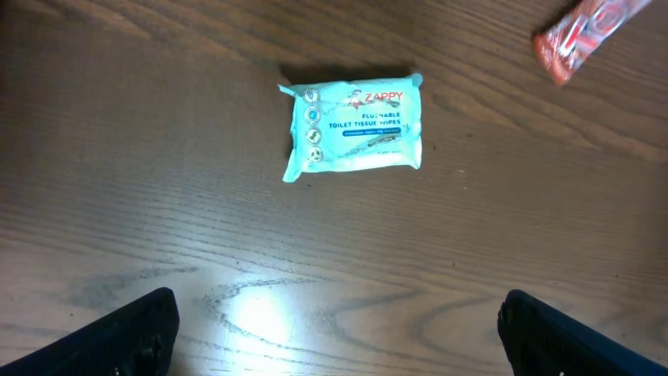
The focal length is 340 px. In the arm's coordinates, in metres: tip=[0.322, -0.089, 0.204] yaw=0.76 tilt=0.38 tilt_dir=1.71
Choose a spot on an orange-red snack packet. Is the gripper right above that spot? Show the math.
Orange-red snack packet: at (569, 42)
Where the gripper would land: (279, 191)
Gap right in the image: about 0.284 m
Gap up in the image: about 0.145 m
Image right, in the arm's axes = (cos(yaw), sin(yaw)) = (cos(0.76), sin(0.76)) = (0.725, 0.689)
Image up, in the arm's axes = (-sin(yaw), cos(yaw)) = (-0.689, 0.725)
Move = gap right * image right + gap up * image up = 0.284 * (0.725, 0.689) + 0.145 * (-0.689, 0.725) = (0.106, 0.301) m
Goal = tip + move = (0.322, -0.089) + (0.106, 0.301) = (0.428, 0.212) m
Length of the move = sqrt(0.106^2 + 0.301^2) = 0.319 m
Lined up (within 0.02 m)? 0.319 >= 0.02, so no
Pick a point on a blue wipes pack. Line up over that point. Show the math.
Blue wipes pack: at (356, 131)
Where the gripper would land: (279, 191)
Gap right in the image: about 0.059 m
Gap up in the image: about 0.053 m
Image right, in the arm's axes = (cos(yaw), sin(yaw)) = (cos(0.76), sin(0.76)) = (0.725, 0.689)
Image up, in the arm's axes = (-sin(yaw), cos(yaw)) = (-0.689, 0.725)
Move = gap right * image right + gap up * image up = 0.059 * (0.725, 0.689) + 0.053 * (-0.689, 0.725) = (0.006, 0.079) m
Goal = tip + move = (0.322, -0.089) + (0.006, 0.079) = (0.328, -0.010) m
Length of the move = sqrt(0.006^2 + 0.079^2) = 0.079 m
Lined up before moving (within 0.02 m)? 0.079 >= 0.02, so no
